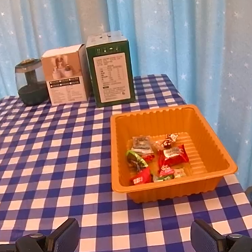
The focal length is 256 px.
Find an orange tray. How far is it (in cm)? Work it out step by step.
Location: (214, 142)
Edges: (111, 161), (222, 144)
Size in the image = sqrt((222 - 111)^2 + (161 - 144)^2) = 112 px
Physical size ≈ 21.5 cm
Depth = focal length * physical size / size in the image = 256 * 21.5 / 112 = 49.1 cm
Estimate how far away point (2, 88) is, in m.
1.232
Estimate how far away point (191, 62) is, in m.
1.017
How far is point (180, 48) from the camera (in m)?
0.985
